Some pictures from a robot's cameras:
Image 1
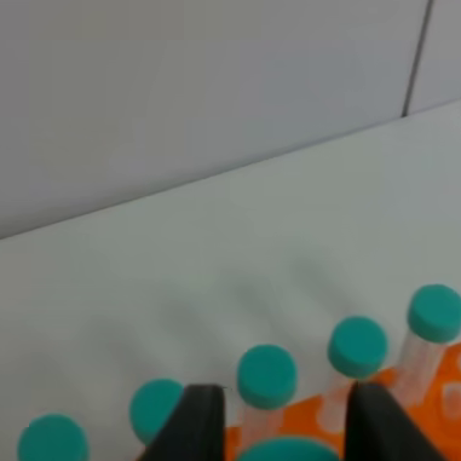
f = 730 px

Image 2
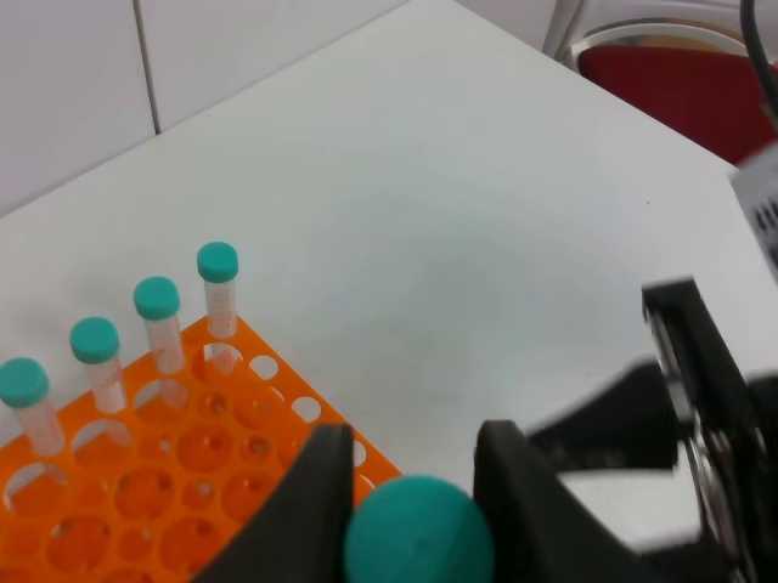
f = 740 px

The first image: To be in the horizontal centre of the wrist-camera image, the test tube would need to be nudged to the left.
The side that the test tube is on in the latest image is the left.
